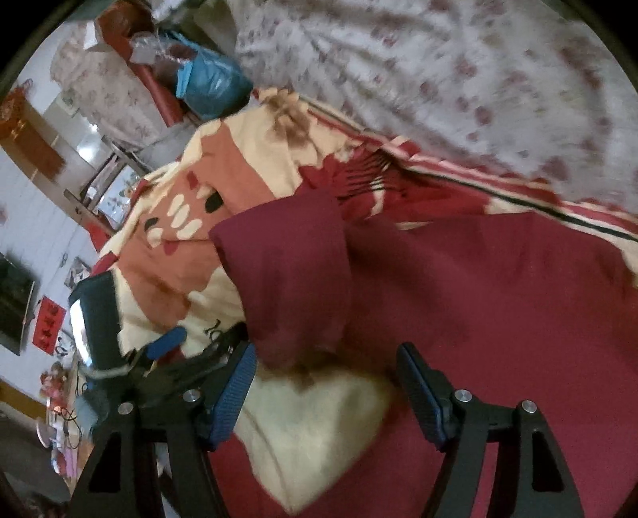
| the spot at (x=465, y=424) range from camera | 0.056 m |
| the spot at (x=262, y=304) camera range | 0.159 m |
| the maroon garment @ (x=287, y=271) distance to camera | 0.162 m |
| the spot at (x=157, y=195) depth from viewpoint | 0.332 m |
